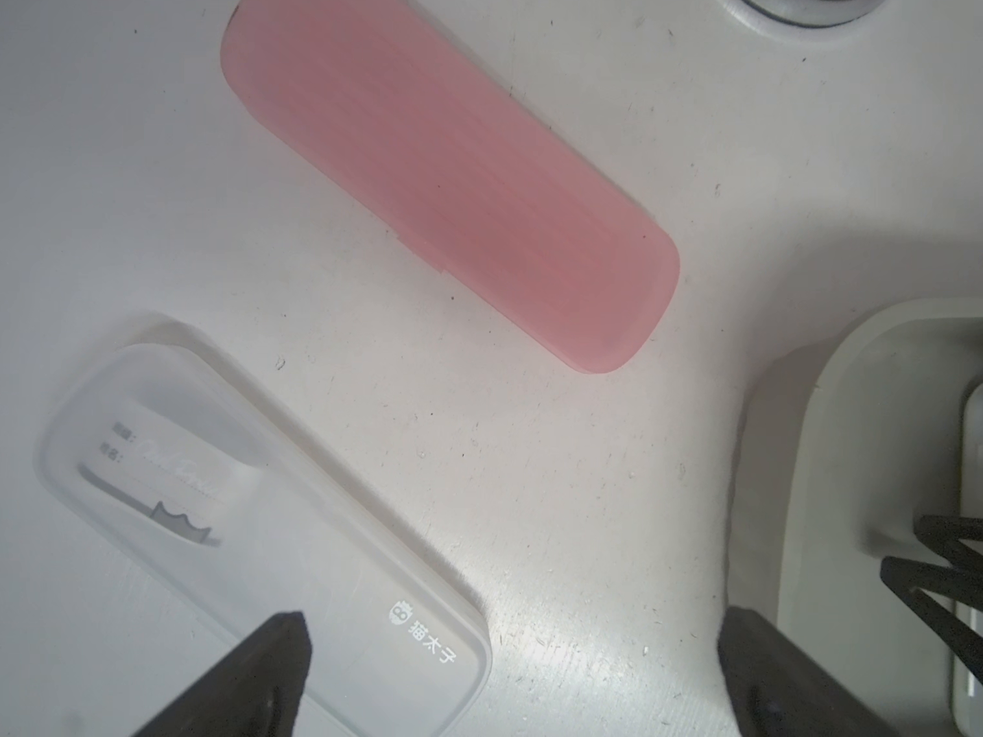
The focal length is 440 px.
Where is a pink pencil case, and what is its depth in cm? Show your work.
Position in the image: (453, 160)
Opposite edges: (391, 229), (507, 92)
Apparent size = sqrt((507 - 391)**2 + (229 - 92)**2) = 180 px
Real size ~ 9.0 cm
Depth = focal length * real size / apparent size = 440 * 9.0 / 180 = 22.0 cm
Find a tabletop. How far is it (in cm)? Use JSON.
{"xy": [506, 464], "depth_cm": 22.4}
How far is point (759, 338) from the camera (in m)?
0.242
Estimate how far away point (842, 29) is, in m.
0.248
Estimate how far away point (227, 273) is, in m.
0.212
